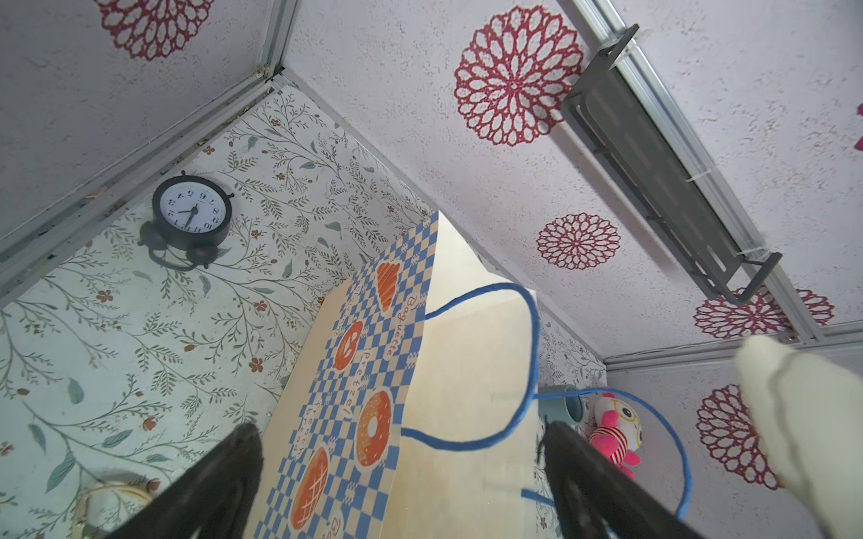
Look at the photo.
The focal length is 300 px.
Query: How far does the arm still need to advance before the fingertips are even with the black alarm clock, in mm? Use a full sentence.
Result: The forward distance from the fingertips along the approach axis to the black alarm clock is 314 millimeters.
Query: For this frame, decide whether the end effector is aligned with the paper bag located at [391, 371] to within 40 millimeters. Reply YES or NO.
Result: NO
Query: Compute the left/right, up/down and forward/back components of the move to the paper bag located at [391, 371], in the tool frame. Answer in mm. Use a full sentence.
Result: The TCP reaches the paper bag located at [391, 371] after a tool-frame translation of 8 millimeters to the left, 69 millimeters down and 99 millimeters forward.
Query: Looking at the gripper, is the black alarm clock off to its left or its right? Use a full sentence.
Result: In this image, the black alarm clock sits on the gripper's left.
